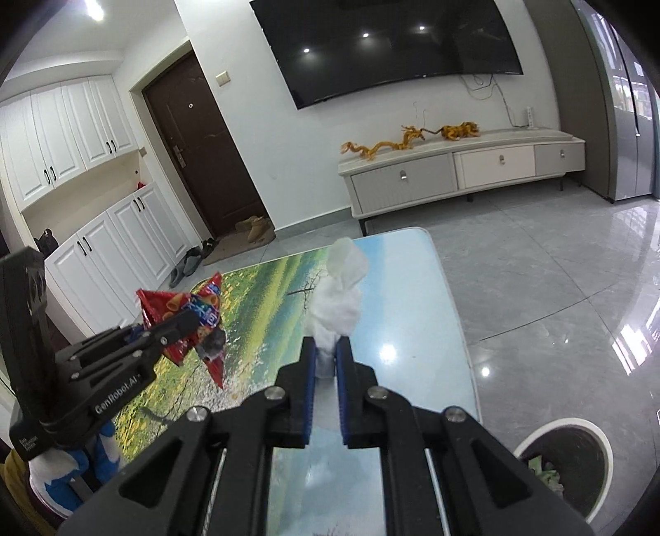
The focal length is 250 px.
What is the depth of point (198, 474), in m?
0.046
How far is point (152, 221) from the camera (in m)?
1.877
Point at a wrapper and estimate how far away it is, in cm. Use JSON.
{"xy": [181, 304], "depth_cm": 17.4}
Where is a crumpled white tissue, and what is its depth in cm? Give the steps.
Pixel: (338, 297)
Edges: (309, 299), (359, 317)
Size in pixels = sqrt((359 - 309)**2 + (317 - 299)**2) = 53 px
Real size ~ 2.8 cm
Depth = focal length * real size / size in pixels = 250 * 2.8 / 53 = 13.2 cm
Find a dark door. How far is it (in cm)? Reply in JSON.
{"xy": [198, 144], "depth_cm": 193.5}
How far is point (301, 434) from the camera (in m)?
0.066
